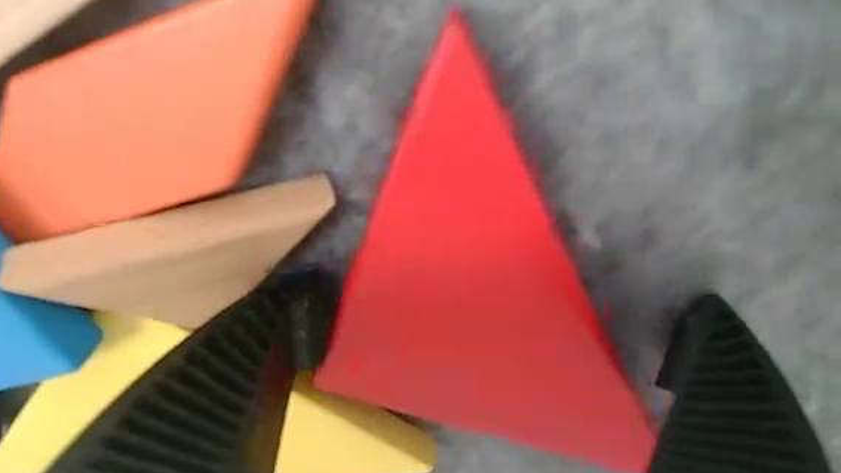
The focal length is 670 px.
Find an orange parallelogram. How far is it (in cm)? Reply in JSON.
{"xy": [144, 111], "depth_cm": 9.2}
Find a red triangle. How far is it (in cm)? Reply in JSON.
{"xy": [470, 252], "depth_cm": 10.2}
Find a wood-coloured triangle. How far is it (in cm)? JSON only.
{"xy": [166, 252], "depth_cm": 10.0}
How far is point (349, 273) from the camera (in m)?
0.114
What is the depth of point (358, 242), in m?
0.112
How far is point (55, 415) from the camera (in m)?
0.123
